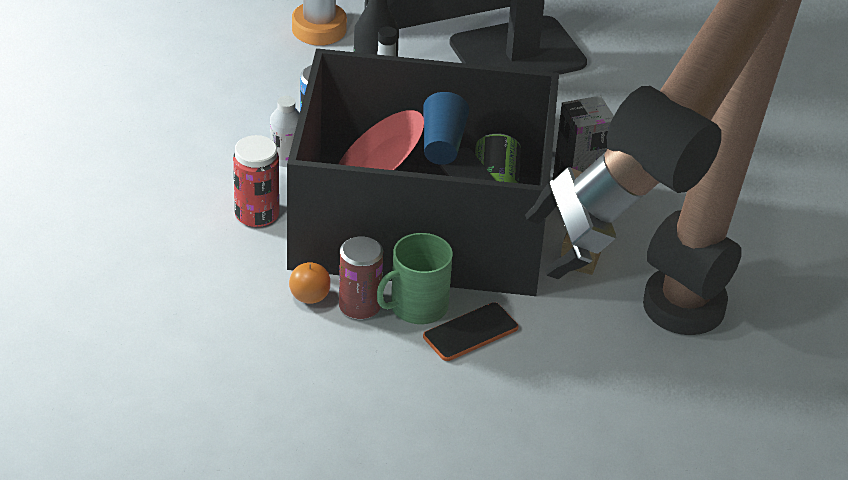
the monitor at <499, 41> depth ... 3.5 m
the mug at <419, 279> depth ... 2.9 m
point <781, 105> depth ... 3.4 m
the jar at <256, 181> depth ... 3.0 m
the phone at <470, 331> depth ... 2.9 m
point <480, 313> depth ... 3.0 m
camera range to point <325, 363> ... 2.9 m
